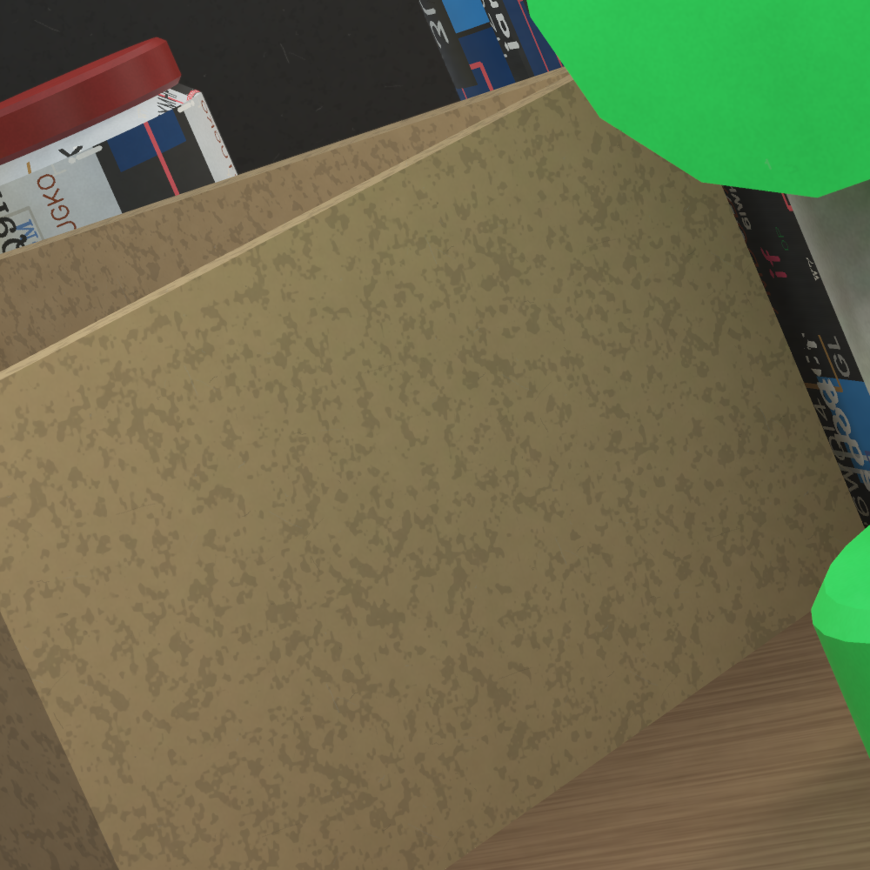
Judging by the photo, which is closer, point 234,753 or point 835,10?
point 835,10

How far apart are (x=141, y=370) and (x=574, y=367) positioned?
0.340ft

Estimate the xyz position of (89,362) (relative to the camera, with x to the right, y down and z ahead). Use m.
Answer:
(-0.061, -0.013, 0.651)

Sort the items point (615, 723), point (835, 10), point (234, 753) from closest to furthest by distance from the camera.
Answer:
1. point (835, 10)
2. point (234, 753)
3. point (615, 723)

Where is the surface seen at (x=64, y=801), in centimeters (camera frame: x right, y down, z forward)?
(-6.5, 6.4, 64.3)

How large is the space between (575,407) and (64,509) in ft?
0.403

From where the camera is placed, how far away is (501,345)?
71.3 centimetres

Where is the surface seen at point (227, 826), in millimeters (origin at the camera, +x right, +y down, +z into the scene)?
(-37, 70, 656)

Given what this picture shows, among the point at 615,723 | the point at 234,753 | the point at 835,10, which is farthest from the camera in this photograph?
the point at 615,723

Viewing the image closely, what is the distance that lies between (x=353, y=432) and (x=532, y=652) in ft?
0.190

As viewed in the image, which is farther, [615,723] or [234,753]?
[615,723]

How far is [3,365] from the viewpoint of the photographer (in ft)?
3.097

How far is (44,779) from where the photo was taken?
0.645 m

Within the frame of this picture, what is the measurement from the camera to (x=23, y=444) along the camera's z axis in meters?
0.640

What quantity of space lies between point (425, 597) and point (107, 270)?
0.752 ft

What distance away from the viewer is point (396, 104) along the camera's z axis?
366.1 centimetres

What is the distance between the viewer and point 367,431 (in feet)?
2.260

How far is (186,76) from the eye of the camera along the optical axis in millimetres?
3643

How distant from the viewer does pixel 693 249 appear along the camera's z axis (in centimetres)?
74.9

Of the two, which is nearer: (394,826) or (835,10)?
(835,10)

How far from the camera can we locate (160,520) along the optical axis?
0.656m
